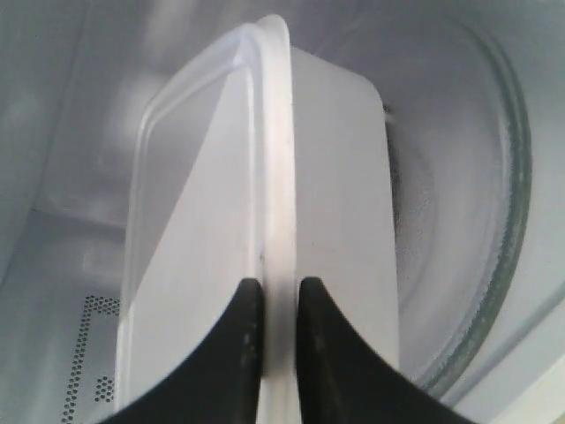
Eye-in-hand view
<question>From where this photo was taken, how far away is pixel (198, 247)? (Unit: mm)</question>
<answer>169 mm.</answer>
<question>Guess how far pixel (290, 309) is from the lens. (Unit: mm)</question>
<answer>110 mm.</answer>
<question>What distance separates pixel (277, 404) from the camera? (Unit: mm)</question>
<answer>106 mm.</answer>
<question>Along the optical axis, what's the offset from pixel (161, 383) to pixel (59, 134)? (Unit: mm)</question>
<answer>284 mm.</answer>
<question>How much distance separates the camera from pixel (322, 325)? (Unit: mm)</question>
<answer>90 mm.</answer>
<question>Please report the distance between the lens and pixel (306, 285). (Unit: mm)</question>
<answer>109 mm.</answer>
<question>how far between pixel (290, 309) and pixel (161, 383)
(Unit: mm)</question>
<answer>46 mm.</answer>
